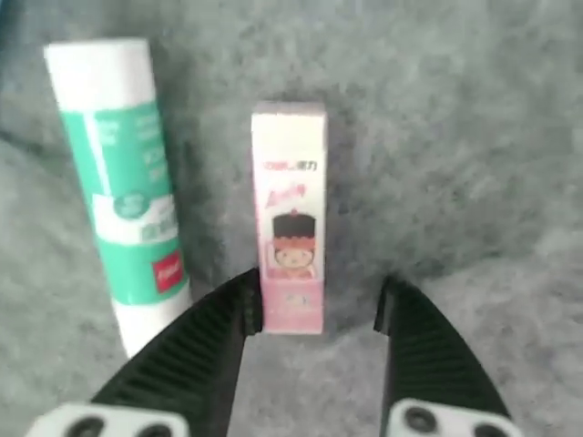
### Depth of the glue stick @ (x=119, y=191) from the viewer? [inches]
~4 inches

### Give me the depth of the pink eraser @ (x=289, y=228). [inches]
~4 inches

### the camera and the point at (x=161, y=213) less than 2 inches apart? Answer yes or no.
no

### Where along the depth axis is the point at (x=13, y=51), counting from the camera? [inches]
~4 inches

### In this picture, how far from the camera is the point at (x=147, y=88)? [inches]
~4 inches

